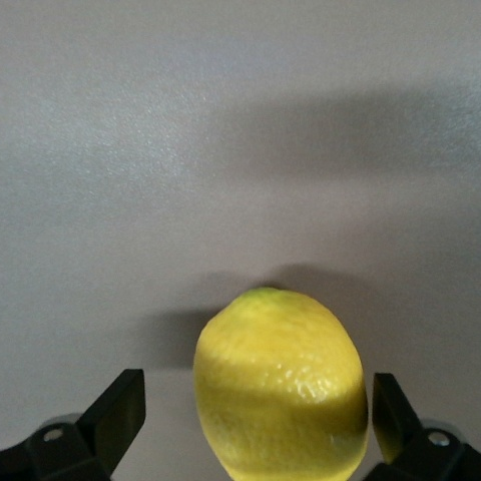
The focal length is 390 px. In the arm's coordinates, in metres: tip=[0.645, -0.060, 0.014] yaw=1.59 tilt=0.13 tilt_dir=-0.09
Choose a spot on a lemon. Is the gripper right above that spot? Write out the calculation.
Lemon: at (281, 385)
Spot straight below the gripper: (259, 391)
Error right in the picture ≈ 0.010 m
Error up in the picture ≈ 0.024 m
Picture right, in the arm's axes = (cos(yaw), sin(yaw)) = (cos(1.59), sin(1.59)) = (-0.019, 1.000)
Picture up, in the arm's axes = (-sin(yaw), cos(yaw)) = (-1.000, -0.019)
Move = error right × picture right + error up × picture up = 0.010 × (-0.019, 1.000) + 0.024 × (-1.000, -0.019) = (-0.024, 0.010) m
Target = tip + move = (0.645, -0.060) + (-0.024, 0.010) = (0.621, -0.050) m
Distance to move = √((-0.024)² + 0.010²) = 0.026 m
Lined up (within 0.02 m)? 0.026 ≥ 0.02, so no
